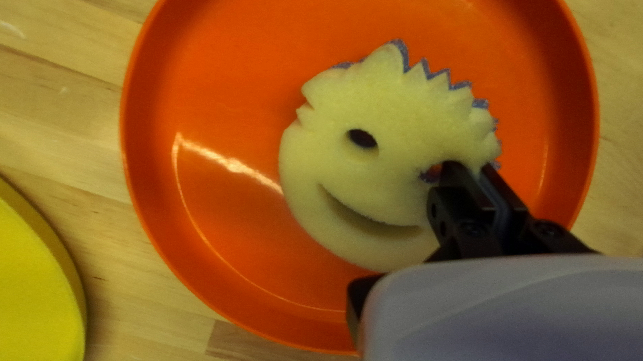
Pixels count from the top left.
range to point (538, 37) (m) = 0.181
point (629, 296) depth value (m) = 0.069
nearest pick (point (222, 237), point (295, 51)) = point (295, 51)
